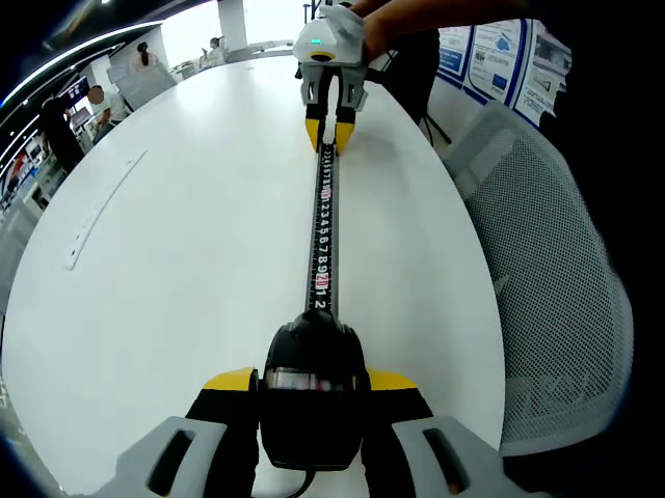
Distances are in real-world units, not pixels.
As the crow flies, the spot at pixel (x=435, y=108) to the spot at pixel (x=176, y=273) is 258 cm.
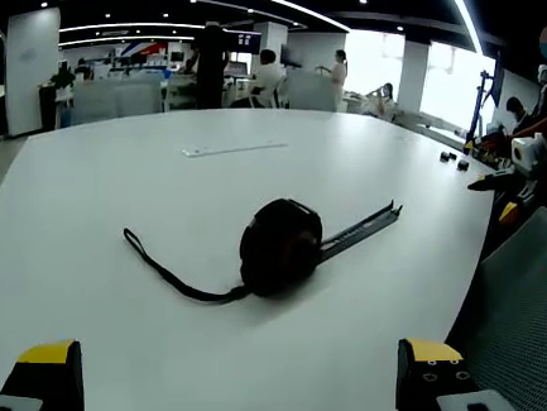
As the crow flies, the spot at pixel (x=236, y=20) to the spot at pixel (x=187, y=209) is 756 cm.
